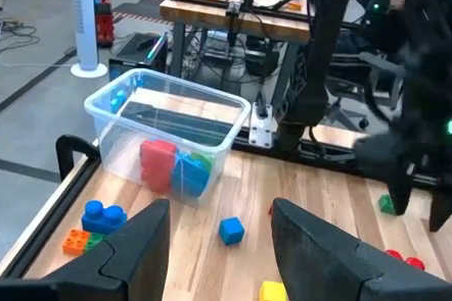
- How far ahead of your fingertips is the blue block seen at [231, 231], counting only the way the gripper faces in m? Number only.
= 0.361
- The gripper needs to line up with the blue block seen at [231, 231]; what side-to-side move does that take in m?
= 0.048 right
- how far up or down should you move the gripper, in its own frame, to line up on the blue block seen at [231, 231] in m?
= 0.235 down
